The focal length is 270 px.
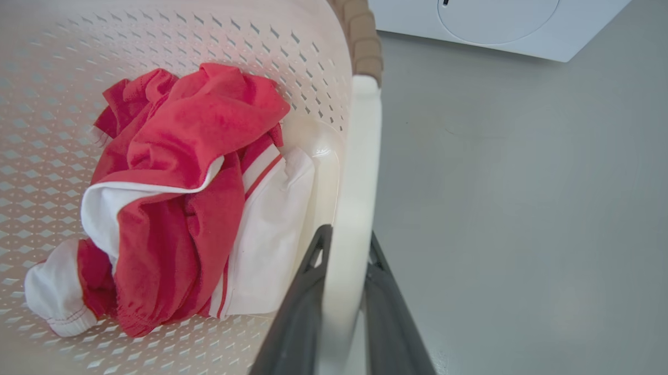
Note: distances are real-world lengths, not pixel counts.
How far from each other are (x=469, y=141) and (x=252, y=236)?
0.184 m

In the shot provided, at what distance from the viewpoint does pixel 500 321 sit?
0.202 metres

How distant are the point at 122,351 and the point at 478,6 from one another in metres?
0.362

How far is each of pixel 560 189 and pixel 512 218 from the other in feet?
0.139

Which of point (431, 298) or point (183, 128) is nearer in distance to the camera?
point (183, 128)

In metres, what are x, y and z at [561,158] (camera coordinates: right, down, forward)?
(0.176, -0.022, 0.204)

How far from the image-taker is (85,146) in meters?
0.235

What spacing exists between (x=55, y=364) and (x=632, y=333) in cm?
38.0

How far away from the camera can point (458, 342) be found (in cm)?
20.6

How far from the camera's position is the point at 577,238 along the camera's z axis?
19.6 centimetres

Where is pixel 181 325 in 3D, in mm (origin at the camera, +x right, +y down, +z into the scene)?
(-108, 98, 193)

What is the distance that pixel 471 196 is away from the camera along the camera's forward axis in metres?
0.213

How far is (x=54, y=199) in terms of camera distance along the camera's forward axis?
220 mm

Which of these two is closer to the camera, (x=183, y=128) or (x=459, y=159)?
(x=183, y=128)

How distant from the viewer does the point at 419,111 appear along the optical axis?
0.761 ft

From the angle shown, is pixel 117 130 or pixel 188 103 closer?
pixel 188 103

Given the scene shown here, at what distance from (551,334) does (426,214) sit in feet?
0.410

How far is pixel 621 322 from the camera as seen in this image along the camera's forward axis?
0.186 m

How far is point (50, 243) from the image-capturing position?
216 mm

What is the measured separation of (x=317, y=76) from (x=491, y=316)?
8.34 inches

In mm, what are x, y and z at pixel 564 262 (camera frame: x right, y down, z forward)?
(171, 56, 196)
